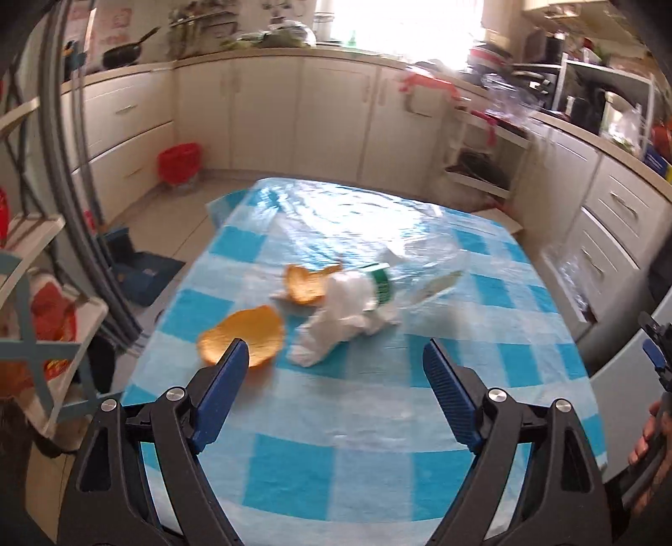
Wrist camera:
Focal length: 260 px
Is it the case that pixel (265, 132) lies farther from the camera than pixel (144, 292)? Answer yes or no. yes
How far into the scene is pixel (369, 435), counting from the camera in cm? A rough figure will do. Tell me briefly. Its depth is about 16 cm.
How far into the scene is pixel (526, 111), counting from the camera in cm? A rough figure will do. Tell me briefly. 68 cm, roughly.
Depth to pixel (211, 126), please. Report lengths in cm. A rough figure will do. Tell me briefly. That's 113 cm.
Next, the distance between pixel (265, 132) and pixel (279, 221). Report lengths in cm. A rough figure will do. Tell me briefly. The distance is about 109 cm.
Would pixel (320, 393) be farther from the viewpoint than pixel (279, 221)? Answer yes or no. no
